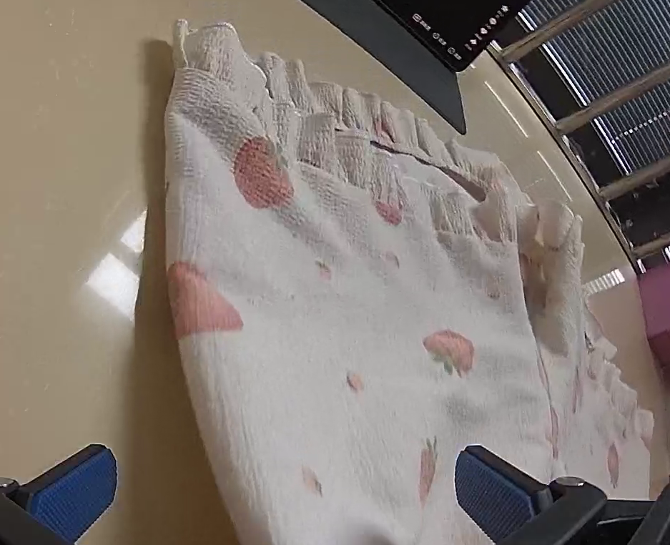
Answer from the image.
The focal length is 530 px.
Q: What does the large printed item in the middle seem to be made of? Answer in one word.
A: Fabric
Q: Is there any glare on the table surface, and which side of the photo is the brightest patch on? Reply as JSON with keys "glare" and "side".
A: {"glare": true, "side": "left"}
Q: Using depth, how far is point column 239, row 272 from point column 54, row 105 in mm?
A: 92
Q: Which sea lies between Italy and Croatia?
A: The Adriatic Sea
Q: Of point column 1, row 327 and the frilled hem at column 354, row 160, which lies nearer to the camera?
A: point column 1, row 327
Q: distance between point column 1, row 327 and the frilled hem at column 354, row 160 in mm?
A: 199
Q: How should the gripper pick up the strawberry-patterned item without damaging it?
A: Pinch a fold gently, without yanking
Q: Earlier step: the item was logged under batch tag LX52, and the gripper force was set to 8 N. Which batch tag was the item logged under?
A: The item was logged under batch tag LX52.
